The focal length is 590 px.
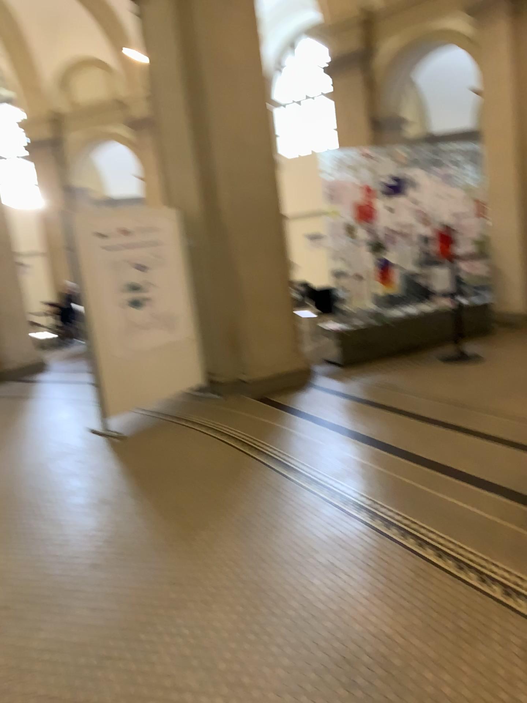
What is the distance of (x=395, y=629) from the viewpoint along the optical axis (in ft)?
7.17

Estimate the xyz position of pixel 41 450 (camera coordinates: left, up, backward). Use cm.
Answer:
(187, -84, -491)

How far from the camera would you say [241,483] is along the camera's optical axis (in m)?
3.72

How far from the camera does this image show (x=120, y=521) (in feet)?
11.1

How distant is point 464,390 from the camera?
16.2 ft

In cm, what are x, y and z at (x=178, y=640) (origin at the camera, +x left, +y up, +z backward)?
(34, -113, -229)

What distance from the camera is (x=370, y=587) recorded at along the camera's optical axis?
2.45 meters

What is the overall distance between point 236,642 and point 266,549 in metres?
0.67

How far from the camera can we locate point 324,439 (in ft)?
14.0

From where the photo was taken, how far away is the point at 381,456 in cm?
386

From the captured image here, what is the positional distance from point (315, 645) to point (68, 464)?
9.48 ft

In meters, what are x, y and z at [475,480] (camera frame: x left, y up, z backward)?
(-1.19, -0.74, -3.31)

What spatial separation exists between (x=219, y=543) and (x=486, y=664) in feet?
4.61

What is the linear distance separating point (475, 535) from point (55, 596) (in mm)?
1963

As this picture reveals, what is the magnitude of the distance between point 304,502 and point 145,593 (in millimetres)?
1063

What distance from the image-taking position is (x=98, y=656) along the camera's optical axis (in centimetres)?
225

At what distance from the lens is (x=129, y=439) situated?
16.2 feet
